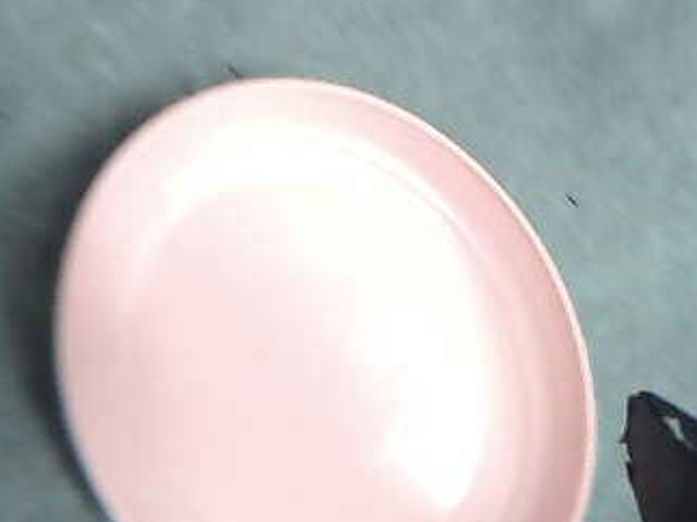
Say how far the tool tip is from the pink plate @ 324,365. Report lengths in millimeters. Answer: 238
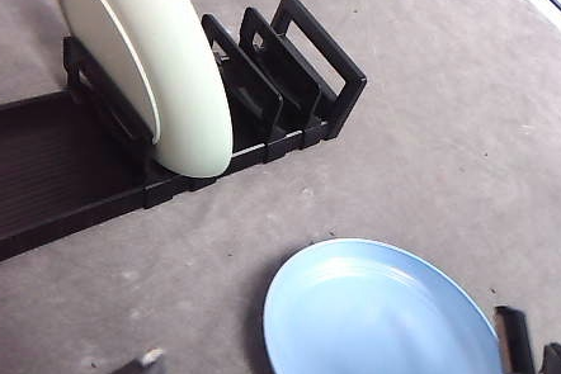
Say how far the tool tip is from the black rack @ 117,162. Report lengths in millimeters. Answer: 383
